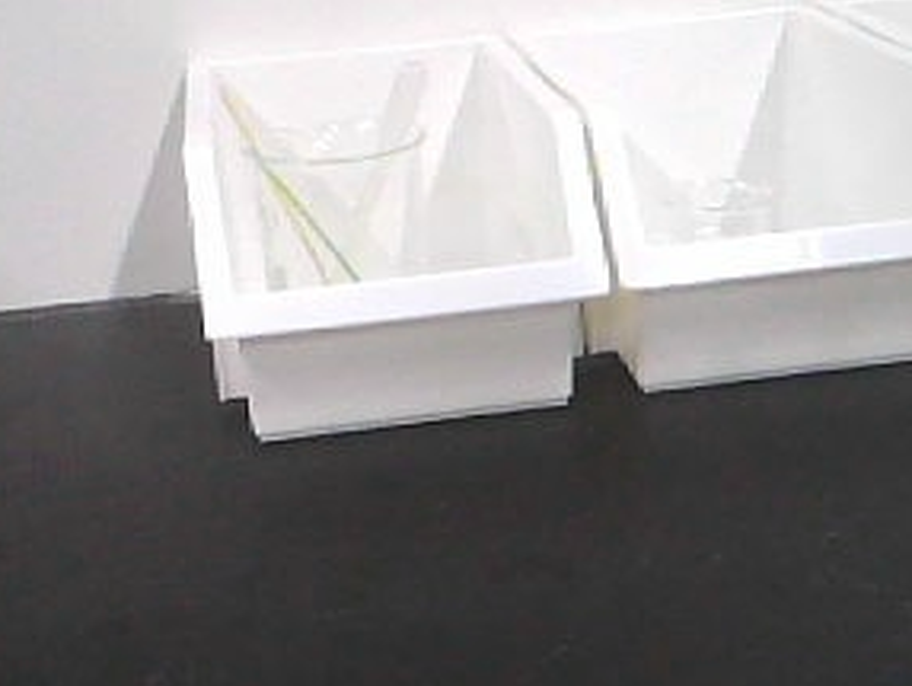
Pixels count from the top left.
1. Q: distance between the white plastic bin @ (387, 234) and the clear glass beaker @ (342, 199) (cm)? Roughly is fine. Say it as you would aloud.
Four centimetres
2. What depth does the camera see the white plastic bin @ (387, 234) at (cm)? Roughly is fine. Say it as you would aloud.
Seventy-one centimetres
